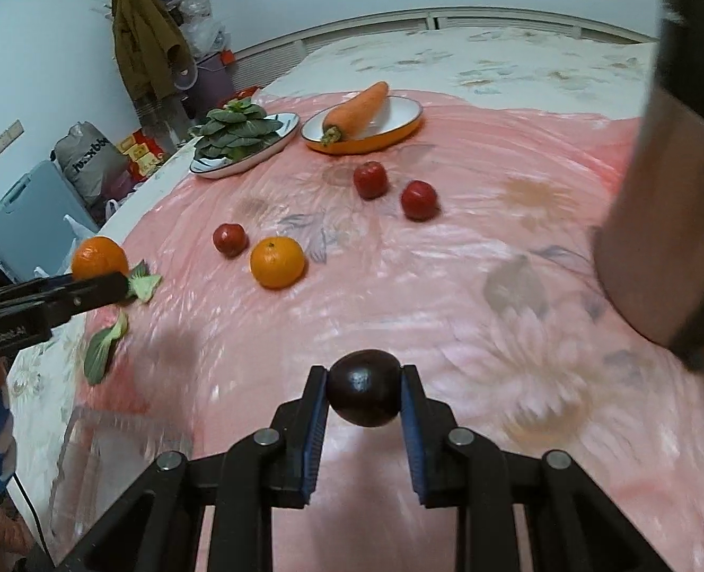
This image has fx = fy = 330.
**Question:** From the camera's point of view, which is nearer: pixel (197, 427) or pixel (583, 177)? Answer in a sentence.
**Answer:** Pixel (197, 427) is nearer.

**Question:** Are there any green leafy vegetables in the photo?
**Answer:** Yes, there are green leafy vegetables in the photo.

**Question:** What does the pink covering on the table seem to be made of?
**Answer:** It seems to be made of thin, shiny plastic.

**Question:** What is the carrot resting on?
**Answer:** The carrot is resting on a plate with an orange outside.

